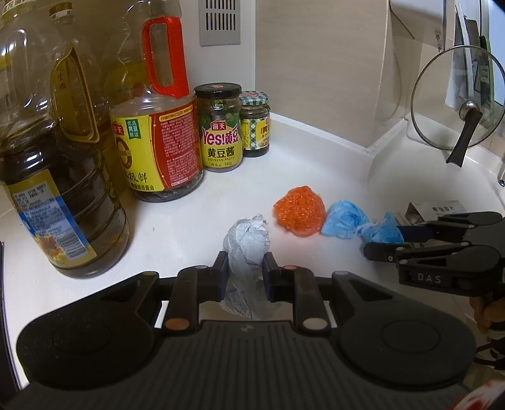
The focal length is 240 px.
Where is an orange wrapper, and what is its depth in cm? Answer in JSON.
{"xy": [300, 211], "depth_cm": 23.1}
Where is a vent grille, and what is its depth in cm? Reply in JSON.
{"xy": [220, 16], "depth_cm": 28.0}
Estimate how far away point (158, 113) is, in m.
0.223
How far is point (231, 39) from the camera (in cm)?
31.8
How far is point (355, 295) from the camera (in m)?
0.073
